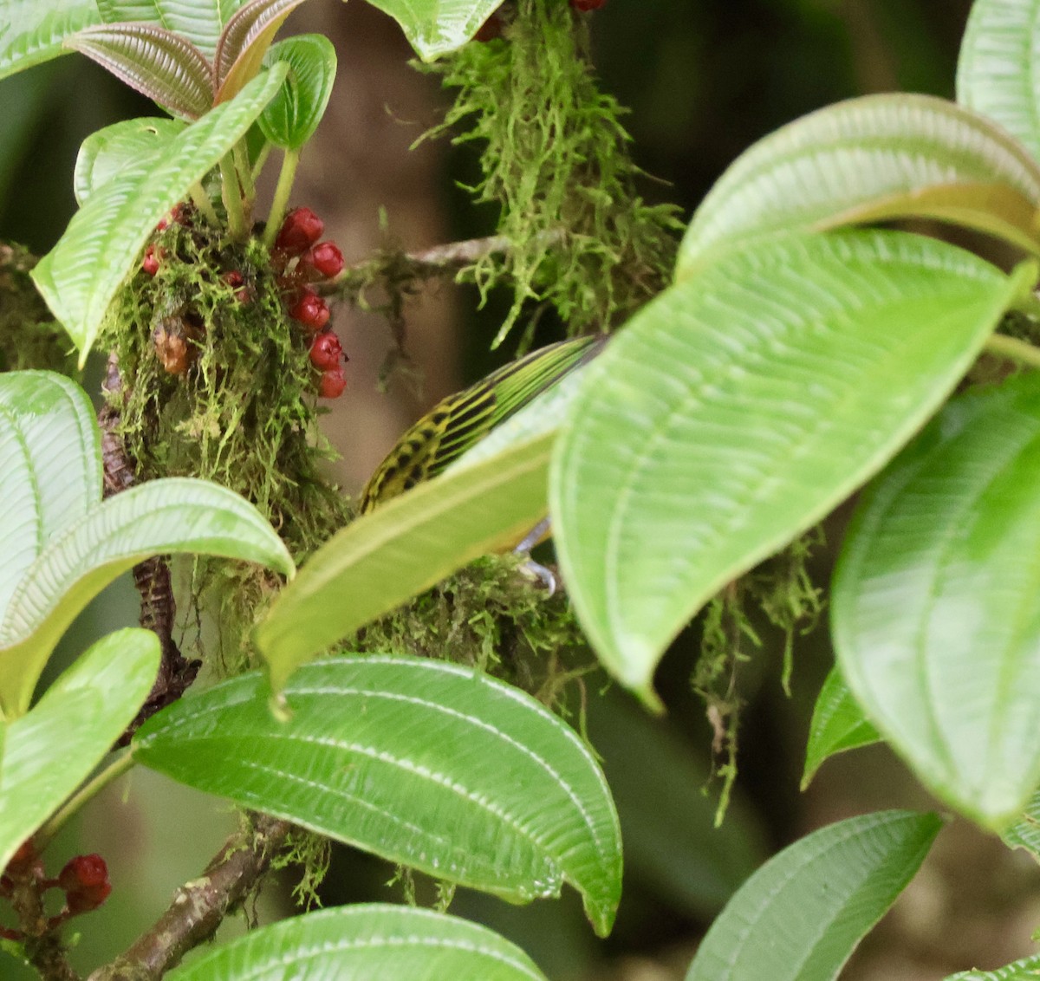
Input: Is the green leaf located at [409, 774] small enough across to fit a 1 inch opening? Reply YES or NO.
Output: NO.
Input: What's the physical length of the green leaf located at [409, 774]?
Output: 4.4 inches.
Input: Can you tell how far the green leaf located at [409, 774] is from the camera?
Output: 13.9 inches.
